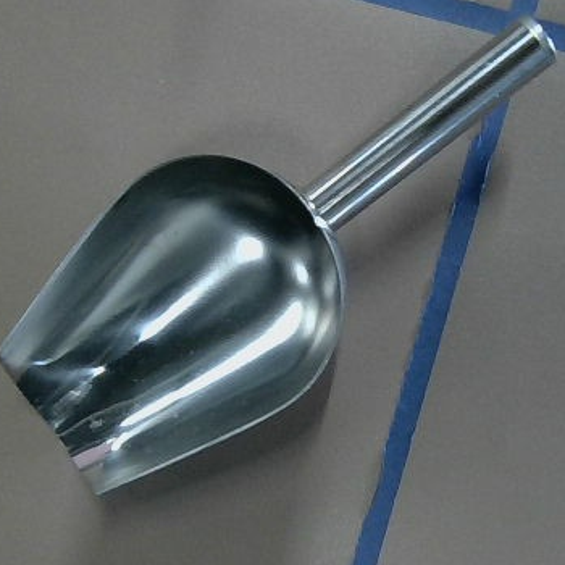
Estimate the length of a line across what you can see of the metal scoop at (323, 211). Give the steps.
Actual span ≈ 23.1 cm
Endpoints: (44, 417), (551, 43)
Span in pixels = sqrt((551 - 44)^2 + (417 - 43)^2) = 630 px
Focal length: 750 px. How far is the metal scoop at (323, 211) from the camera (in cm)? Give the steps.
Depth = focal length * actual span / span in pixels = 750 * 23.1 / 630 = 27.5 cm
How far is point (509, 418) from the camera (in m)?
0.301
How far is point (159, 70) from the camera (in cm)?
30.5
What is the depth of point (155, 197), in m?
0.269
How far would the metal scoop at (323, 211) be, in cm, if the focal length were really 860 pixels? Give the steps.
Depth = focal length * actual span / span in pixels = 860 * 23.1 / 630 = 31.5 cm
